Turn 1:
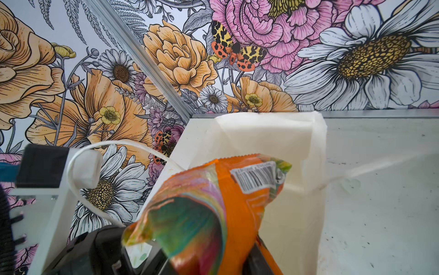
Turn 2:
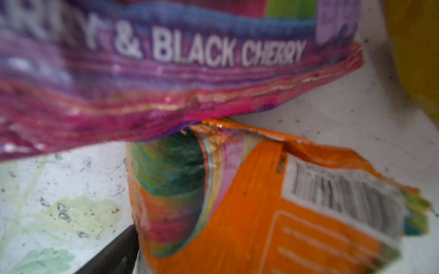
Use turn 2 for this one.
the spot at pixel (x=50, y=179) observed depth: 9.1 centimetres
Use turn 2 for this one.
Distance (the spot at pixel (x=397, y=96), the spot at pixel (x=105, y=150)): 16.4 centimetres
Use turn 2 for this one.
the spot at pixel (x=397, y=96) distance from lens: 8.4 centimetres
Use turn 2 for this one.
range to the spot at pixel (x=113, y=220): 9.6 centimetres
